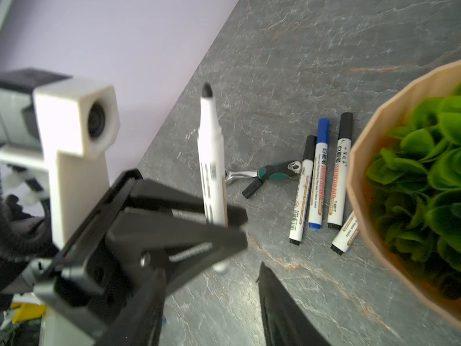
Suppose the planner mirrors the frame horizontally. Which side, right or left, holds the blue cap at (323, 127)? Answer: Left.
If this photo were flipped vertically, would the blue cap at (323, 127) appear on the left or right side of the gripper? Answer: Right.
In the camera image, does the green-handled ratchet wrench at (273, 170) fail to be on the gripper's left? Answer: Yes.
